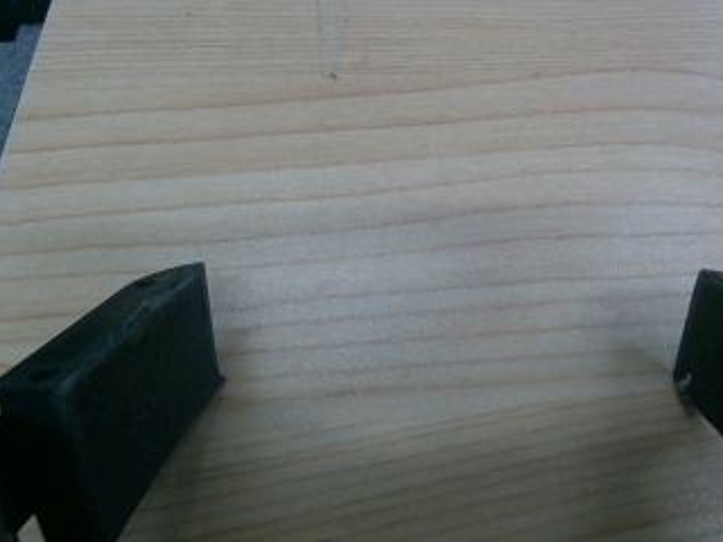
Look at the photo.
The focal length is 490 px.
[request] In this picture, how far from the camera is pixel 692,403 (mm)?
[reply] 93 mm
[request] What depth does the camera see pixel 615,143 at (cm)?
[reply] 12.0 cm
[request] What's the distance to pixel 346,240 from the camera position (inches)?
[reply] 4.4 in
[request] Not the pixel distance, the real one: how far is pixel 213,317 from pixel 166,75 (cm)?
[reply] 7.2 cm
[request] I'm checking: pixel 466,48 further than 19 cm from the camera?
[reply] no
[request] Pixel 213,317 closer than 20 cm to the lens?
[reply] yes
